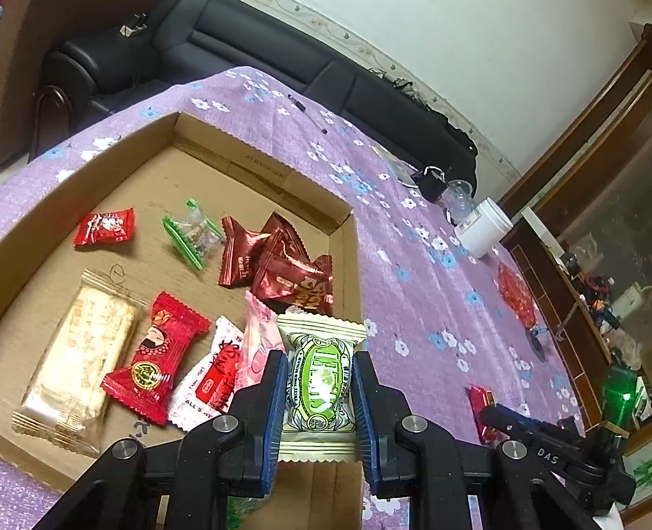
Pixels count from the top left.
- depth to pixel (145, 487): 5.7 cm
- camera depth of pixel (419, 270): 43.4 cm
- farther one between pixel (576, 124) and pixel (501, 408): pixel (576, 124)
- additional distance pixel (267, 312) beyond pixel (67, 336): 7.3 cm
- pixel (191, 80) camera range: 119.7 cm
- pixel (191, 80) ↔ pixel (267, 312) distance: 140.8 cm
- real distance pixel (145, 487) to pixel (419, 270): 41.5 cm
